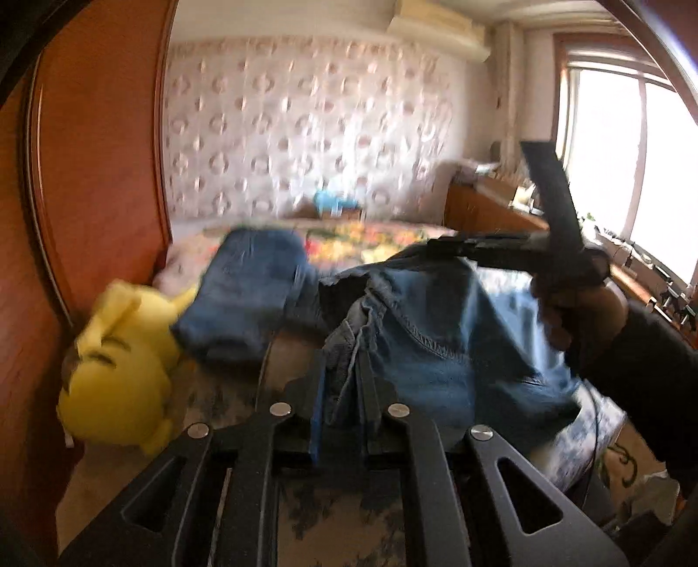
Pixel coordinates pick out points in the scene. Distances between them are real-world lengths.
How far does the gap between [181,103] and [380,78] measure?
142.0 cm

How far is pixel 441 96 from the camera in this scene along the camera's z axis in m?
1.582

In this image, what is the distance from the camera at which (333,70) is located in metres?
1.394

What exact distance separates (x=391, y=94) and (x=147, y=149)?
5.396 ft

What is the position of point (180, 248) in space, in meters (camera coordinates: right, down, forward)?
(-0.614, -0.172, 0.894)

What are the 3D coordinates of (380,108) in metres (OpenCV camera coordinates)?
(0.280, -1.325, 1.601)

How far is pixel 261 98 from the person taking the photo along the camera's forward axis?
141.9cm

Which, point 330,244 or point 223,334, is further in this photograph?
point 330,244

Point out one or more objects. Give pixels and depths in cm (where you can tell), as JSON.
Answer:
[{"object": "wooden wardrobe", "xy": [96, 175]}, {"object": "yellow plush toy", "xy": [118, 371], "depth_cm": 29.4}]

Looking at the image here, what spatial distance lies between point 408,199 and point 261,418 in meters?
2.159

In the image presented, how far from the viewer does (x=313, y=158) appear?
68.78 inches

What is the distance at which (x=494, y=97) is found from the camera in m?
1.604

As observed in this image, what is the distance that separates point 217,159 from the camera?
5.216ft

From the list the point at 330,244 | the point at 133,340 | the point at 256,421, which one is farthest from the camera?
the point at 330,244

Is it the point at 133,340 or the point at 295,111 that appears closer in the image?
the point at 133,340

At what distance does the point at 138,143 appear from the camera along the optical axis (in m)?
0.629

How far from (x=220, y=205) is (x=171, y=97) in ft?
3.152

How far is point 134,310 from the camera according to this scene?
0.395 metres
